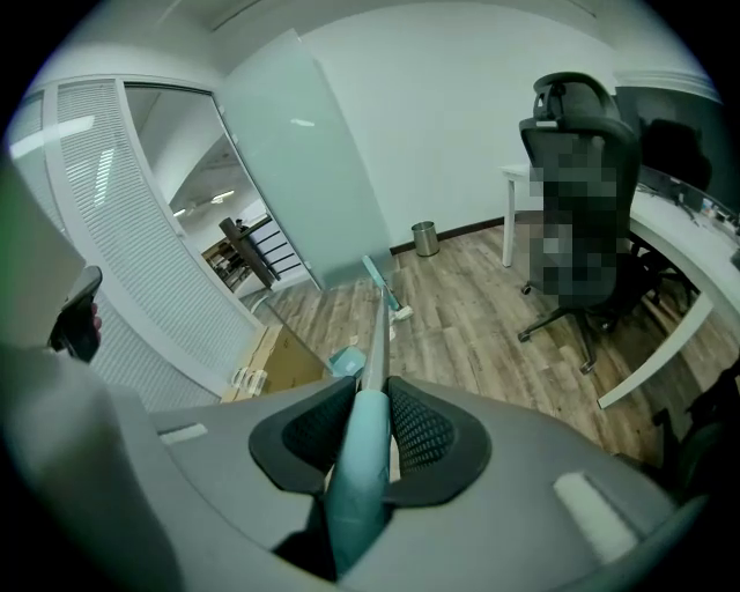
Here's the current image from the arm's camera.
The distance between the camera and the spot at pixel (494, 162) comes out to 4.1ft.
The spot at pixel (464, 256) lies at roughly 4.9ft from the camera.
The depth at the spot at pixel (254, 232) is 6.7ft.
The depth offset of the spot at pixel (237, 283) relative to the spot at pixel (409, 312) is 7.9ft.
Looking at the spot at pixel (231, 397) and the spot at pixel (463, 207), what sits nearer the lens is the spot at pixel (231, 397).
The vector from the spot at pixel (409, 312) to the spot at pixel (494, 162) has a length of 5.5ft.
